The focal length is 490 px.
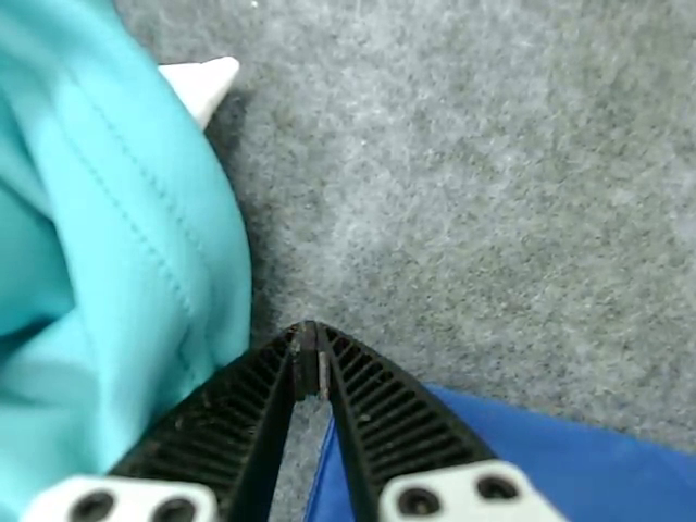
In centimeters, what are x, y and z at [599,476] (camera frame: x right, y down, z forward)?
(7.3, 6.2, 13.8)

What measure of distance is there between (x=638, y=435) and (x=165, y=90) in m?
0.150

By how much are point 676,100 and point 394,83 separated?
0.070 meters

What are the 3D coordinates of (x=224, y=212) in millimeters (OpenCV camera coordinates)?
(-22, -8, 98)

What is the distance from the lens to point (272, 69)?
0.382 ft

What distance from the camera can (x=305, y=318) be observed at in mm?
127

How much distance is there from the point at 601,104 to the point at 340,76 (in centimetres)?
6.4

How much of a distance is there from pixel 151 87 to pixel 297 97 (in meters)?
0.036

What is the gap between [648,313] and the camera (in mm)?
132

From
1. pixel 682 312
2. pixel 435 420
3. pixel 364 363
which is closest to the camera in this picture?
pixel 435 420

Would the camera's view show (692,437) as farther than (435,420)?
Yes

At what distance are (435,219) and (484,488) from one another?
0.066 meters

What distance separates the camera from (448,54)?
4.59 inches

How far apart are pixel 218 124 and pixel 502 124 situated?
0.069 metres

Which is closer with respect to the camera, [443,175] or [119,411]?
[119,411]

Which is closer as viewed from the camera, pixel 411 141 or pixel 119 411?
pixel 119 411

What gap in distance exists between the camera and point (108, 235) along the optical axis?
0.295 ft

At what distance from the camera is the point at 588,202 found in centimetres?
12.5

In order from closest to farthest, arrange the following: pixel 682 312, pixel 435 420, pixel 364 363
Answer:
1. pixel 435 420
2. pixel 364 363
3. pixel 682 312

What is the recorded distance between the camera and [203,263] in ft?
0.318

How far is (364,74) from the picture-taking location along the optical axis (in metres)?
0.117

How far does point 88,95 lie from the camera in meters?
0.093

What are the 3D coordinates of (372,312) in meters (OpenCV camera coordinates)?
(0.010, 0.015, 0.128)
